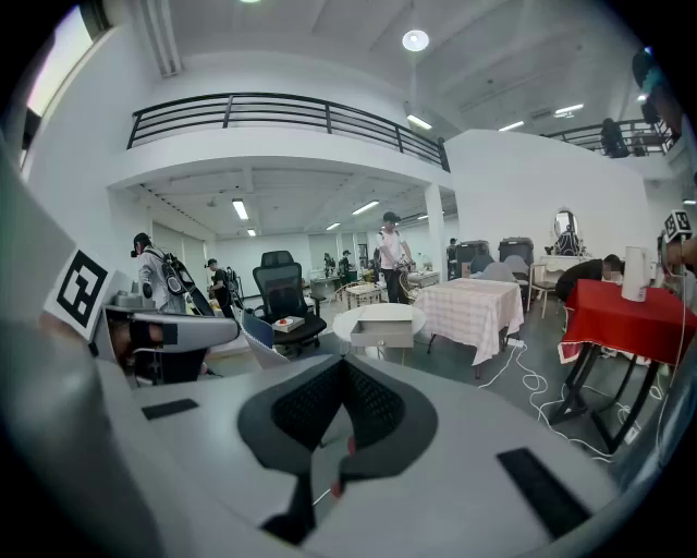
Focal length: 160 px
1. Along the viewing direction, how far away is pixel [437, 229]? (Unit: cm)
About 306.0 centimeters from the camera.
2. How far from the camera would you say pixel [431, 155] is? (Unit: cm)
Estimated at 316.6 centimeters.
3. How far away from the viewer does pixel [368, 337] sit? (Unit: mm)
Its depth is about 593 millimeters.
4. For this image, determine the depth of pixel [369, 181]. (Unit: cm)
323.8 centimeters or so.
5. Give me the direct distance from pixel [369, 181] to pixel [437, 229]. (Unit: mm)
About 1743 millimeters, straight-line.
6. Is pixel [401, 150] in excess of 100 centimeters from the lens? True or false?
True.
